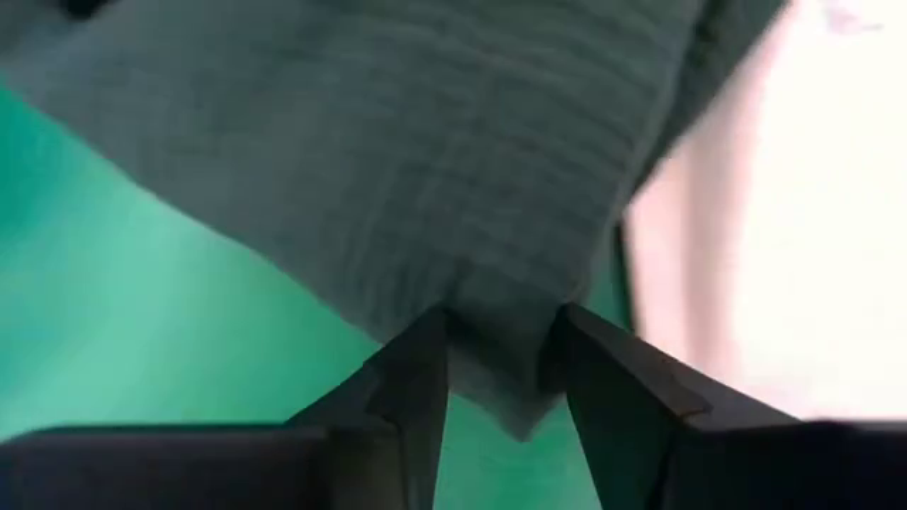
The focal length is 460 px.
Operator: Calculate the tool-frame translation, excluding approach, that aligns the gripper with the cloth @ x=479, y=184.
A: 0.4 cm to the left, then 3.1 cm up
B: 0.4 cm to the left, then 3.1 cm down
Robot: A
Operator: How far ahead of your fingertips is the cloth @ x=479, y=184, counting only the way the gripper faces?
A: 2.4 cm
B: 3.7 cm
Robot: A
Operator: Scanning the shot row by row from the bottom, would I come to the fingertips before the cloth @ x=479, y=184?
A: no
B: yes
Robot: B
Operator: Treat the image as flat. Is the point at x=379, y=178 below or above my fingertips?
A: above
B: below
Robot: A
